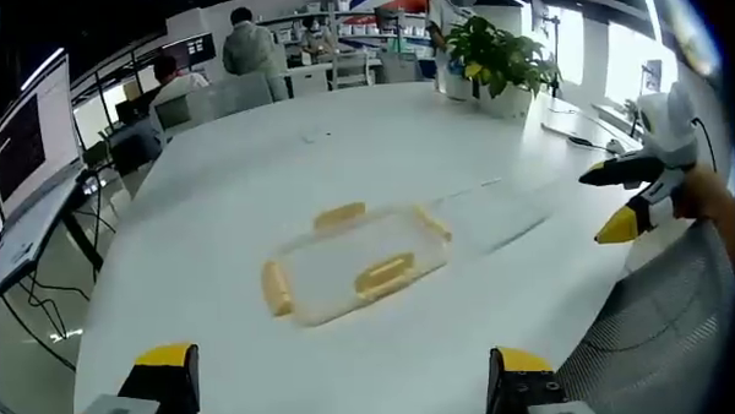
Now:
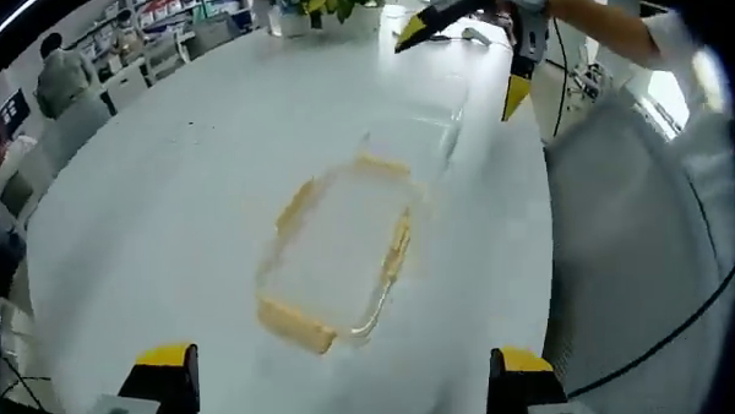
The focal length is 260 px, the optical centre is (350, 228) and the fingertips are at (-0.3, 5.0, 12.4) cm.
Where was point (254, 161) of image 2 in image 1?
[344, 177]
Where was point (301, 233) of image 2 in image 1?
[331, 239]
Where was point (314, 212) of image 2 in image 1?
[351, 229]
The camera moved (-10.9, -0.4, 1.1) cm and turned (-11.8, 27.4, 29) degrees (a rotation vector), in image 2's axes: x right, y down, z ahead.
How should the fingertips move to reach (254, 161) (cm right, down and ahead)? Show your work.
Match in image 1: (344, 177)
Lens distortion: too large to triangulate
Estimated depth ≈ 30.7 cm
Right of the camera ≈ -12.2 cm
Down from the camera ≈ -8.6 cm
From the fingertips = (right, down, depth) − fingertips = (-12.2, -8.6, 30.7) − (-0.3, 5.0, 12.4) = (-11.9, -13.6, 18.3) cm
Between the fingers? no
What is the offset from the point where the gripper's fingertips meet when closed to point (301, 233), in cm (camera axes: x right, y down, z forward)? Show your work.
Match in image 1: (331, 239)
Lens distortion: small
Corrected for the turn = (331, 239) rotated by (11.8, -27.4, -29) degrees = (190, 228)
Parallax in x = 190 − 301 = -111 px
Pixels from centre = 190 − 350 = -160 px
Depth = (focal length × move right − pixels from centre × move ahead) / parallax = (260 × (-10.9) − (-160) × 1.1) / (-111) = (-2834 − (-176)) / (-111) = -2658 / (-111) = 23.9 cm
Right of the camera = (x − centre x) × depth / focal length = (301 − 350) × 23.9 / 260 = -4.5 cm
Down from the camera = (y − centre y) × depth / focal length = (233 − 228) × 23.9 / 260 = 0.5 cm
From the fingertips = (right, down, depth) − fingertips = (-4.5, 0.5, 23.9) − (-0.3, 5.0, 12.4) = (-4.2, -4.5, 11.5) cm
Between the fingers? no
